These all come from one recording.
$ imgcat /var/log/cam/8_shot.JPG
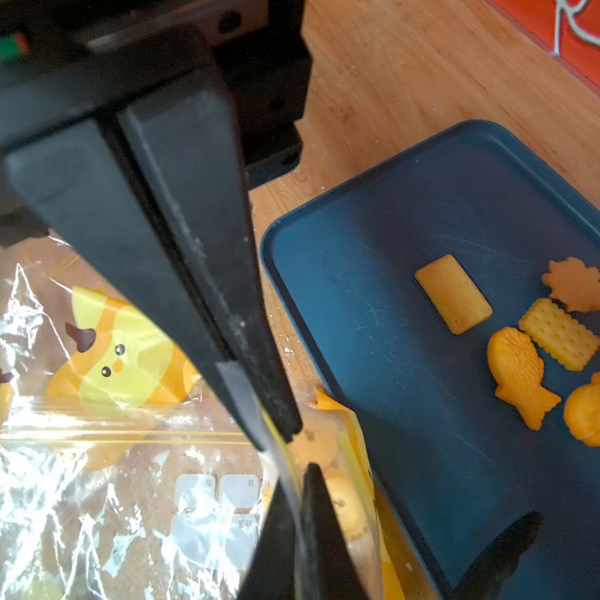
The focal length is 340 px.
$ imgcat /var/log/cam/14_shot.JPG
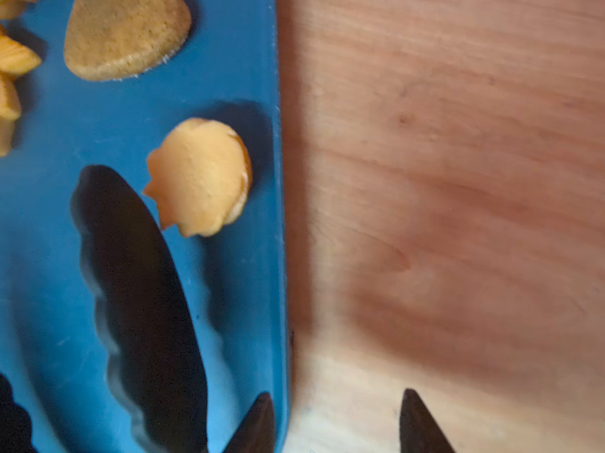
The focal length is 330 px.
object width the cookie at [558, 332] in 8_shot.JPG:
1.3in
